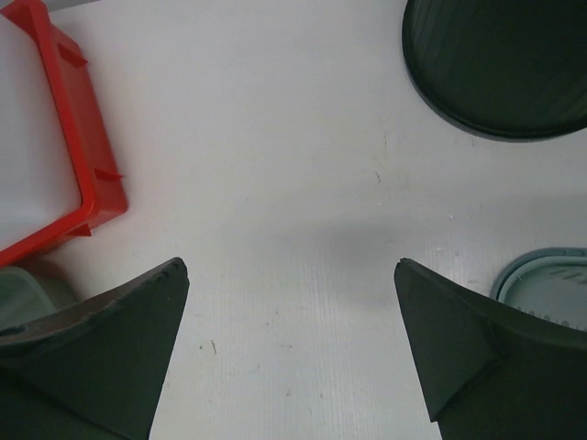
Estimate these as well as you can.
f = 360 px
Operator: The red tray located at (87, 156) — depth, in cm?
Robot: 38.8 cm
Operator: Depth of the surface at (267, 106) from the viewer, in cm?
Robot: 42.2 cm
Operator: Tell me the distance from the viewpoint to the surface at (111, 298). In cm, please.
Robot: 9.7 cm
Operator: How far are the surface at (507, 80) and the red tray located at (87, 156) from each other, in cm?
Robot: 41.2 cm
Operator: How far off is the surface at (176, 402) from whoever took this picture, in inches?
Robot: 16.3 in
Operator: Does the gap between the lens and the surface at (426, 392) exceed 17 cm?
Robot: no
